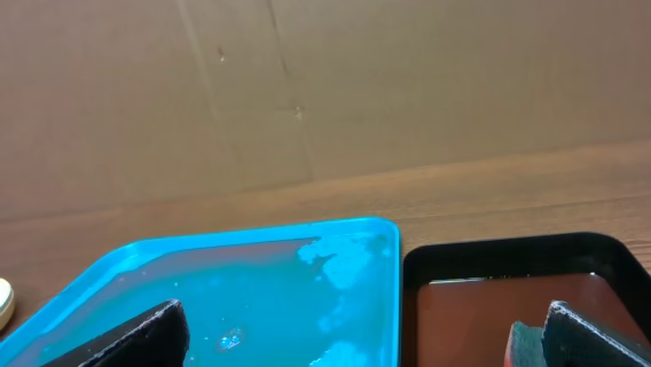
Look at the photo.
- What is the current distance between the fingertips and the foamy turquoise tray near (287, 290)? I need it in cm. Round it. Digits only.
= 32
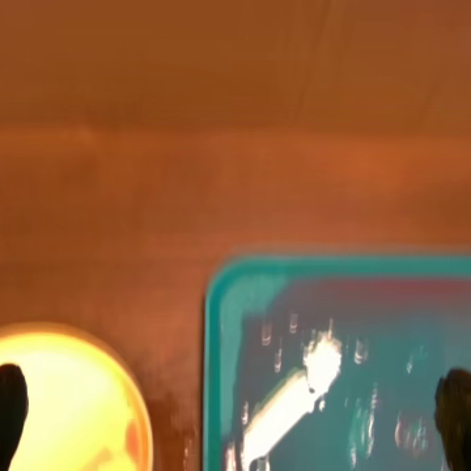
- What is the current distance between the fingertips and the foamy turquoise tray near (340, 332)? I need it in cm. Round it. Digits only.
= 31
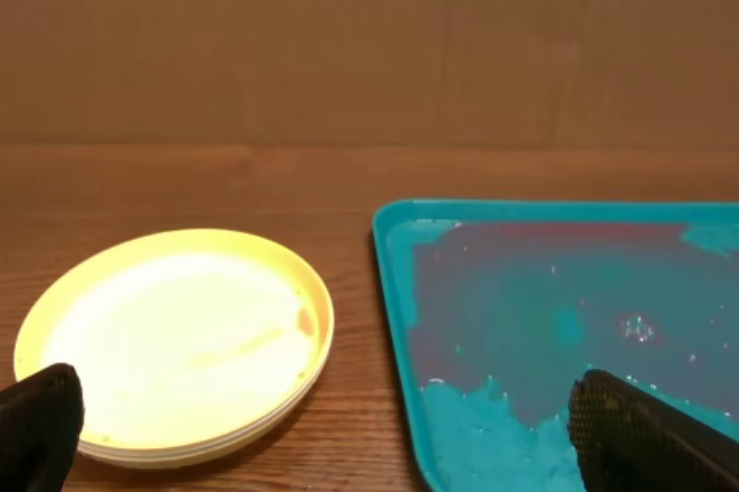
- What is the current distance between the fingertips and the foamy turquoise tray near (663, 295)? I need it in cm. Round it. Digits only.
= 38
